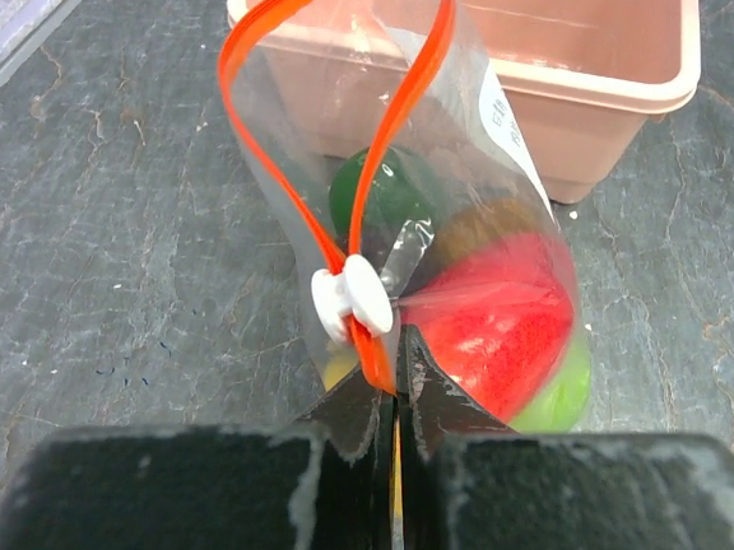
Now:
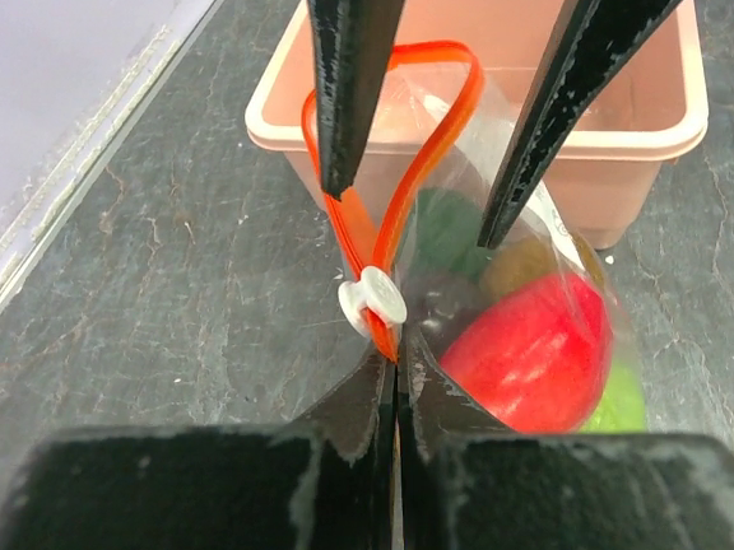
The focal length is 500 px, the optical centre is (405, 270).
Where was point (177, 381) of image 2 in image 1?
[117, 287]
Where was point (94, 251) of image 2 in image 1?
[23, 138]
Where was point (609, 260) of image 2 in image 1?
[573, 215]
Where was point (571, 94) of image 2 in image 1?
moved
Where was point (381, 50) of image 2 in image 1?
moved
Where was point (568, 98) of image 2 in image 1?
moved
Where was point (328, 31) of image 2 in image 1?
moved
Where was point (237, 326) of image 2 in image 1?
[188, 237]
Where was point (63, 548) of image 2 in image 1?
on the gripper
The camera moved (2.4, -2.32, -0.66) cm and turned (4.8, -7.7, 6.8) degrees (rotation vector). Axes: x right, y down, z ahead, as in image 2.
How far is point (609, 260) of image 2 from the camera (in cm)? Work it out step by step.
Same point in image 1: (573, 215)
Lens distortion: small
Without the rotation = (573, 215) rotated by (-4.8, 7.7, -6.8) degrees = (644, 231)
Disparity in x = 644 - 609 = 35 px
Pixels from centre = 644 - 405 = 239 px
Depth = (focal length * move right - pixels from centre * move ahead) / disparity = (500 * 2.4 - 239 * (-0.66)) / 35 = (1200 - (-157.74)) / 35 = 1357.74 / 35 = 38.8 cm
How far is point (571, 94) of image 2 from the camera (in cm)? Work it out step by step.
Same point in image 1: it moved, so can't triangulate
Depth ≈ 8.7 cm
